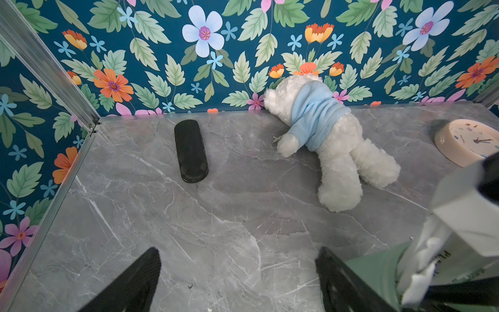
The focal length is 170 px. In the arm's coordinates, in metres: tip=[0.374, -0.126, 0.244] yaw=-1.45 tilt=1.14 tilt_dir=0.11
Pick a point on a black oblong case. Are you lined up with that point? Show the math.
Black oblong case: pixel (191, 151)
Going straight down, the gripper lands at: (237, 288)
Error right in the image ≈ -0.104 m
Error up in the image ≈ 0.227 m
Image right, in the arm's axes = (cos(yaw), sin(yaw)) = (cos(-1.45), sin(-1.45)) = (0.121, -0.993)
Image up, in the arm's axes = (-sin(yaw), cos(yaw)) = (0.993, 0.121)
Move = error right · image right + error up · image up = -0.104 · (0.121, -0.993) + 0.227 · (0.993, 0.121) = (0.213, 0.131) m
Target = tip + move = (0.374, -0.126) + (0.213, 0.131) = (0.587, 0.005) m
Distance to move = √(0.213² + 0.131²) = 0.250 m
Lined up (within 0.02 m)? 0.250 ≥ 0.02, so no
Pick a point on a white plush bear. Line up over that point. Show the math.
White plush bear: pixel (326, 137)
Going straight down, the gripper lands at: (237, 288)
Error right in the image ≈ 0.170 m
Error up in the image ≈ 0.220 m
Image right, in the arm's axes = (cos(yaw), sin(yaw)) = (cos(-1.45), sin(-1.45)) = (0.121, -0.993)
Image up, in the arm's axes = (-sin(yaw), cos(yaw)) = (0.993, 0.121)
Move = error right · image right + error up · image up = 0.170 · (0.121, -0.993) + 0.220 · (0.993, 0.121) = (0.239, -0.142) m
Target = tip + move = (0.374, -0.126) + (0.239, -0.142) = (0.613, -0.268) m
Distance to move = √(0.239² + (-0.142)²) = 0.278 m
Lined up already (within 0.02 m)? 0.278 ≥ 0.02, so no
